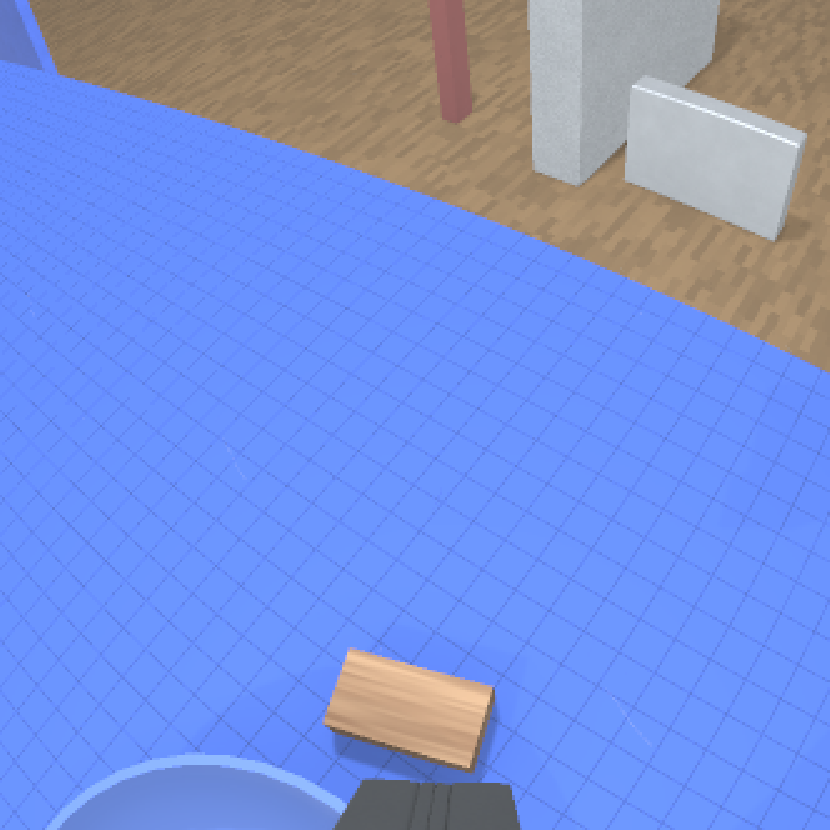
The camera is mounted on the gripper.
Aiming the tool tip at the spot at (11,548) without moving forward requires 7 inches to the left and 1 inch up.
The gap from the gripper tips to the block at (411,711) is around 4 inches.
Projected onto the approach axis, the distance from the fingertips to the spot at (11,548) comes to 6 inches.
